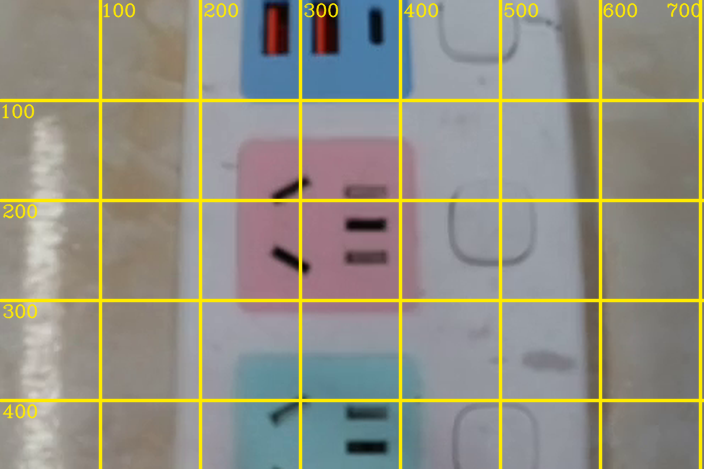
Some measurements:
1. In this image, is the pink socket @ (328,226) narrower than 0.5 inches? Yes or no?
no
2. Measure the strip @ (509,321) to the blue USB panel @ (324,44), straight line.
2.5 inches
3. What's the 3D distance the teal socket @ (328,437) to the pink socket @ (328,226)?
1.5 inches
